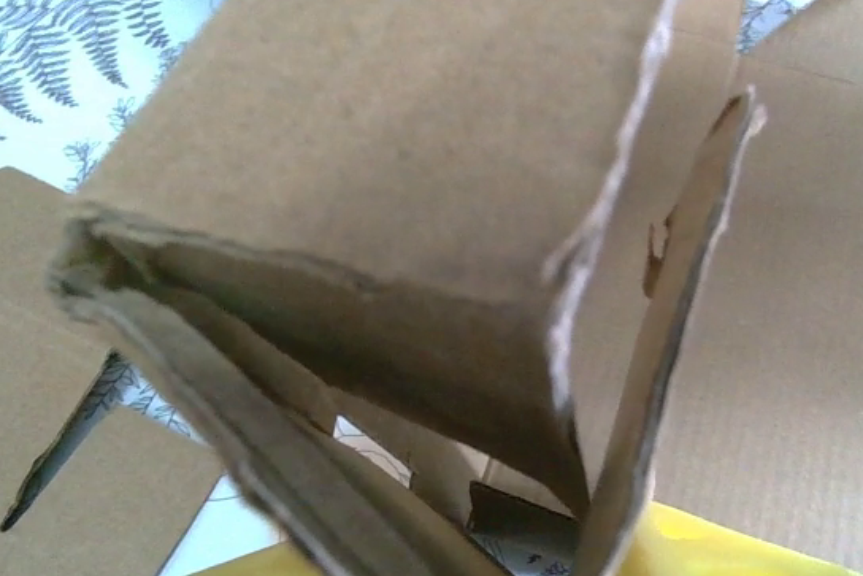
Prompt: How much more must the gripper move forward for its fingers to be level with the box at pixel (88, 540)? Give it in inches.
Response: About 1.7 inches.

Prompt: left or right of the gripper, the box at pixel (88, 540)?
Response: Left.

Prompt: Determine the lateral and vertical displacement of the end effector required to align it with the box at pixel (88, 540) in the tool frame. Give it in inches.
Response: 4.2 inches to the left and 1.9 inches down.

